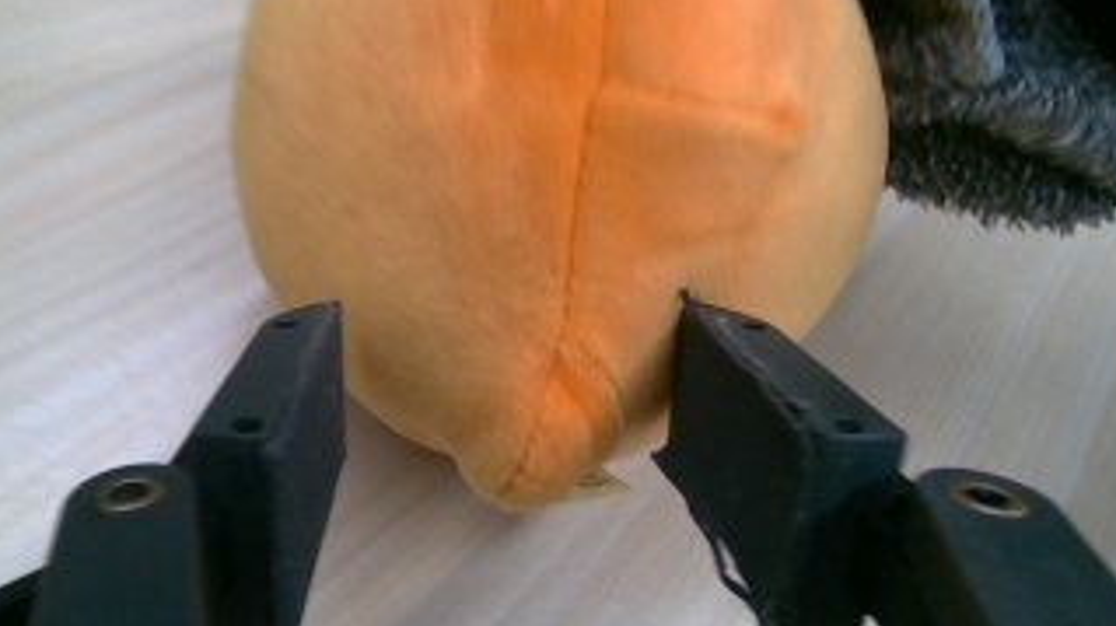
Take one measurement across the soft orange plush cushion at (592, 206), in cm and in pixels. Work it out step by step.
Real size ≈ 9.4 cm
Endpoints: (246, 206), (872, 206)
Size in pixels = 872 - 246 = 626 px
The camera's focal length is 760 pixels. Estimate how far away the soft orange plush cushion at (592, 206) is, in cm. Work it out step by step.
Depth = focal length × real size / size in pixels = 760 × 9.4 / 626 = 11.4 cm
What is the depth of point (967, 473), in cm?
6.9
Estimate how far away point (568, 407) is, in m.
0.096
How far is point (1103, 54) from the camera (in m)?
0.139
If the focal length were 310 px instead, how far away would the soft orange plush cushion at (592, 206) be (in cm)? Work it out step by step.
Depth = focal length × real size / size in pixels = 310 × 9.4 / 626 = 4.7 cm
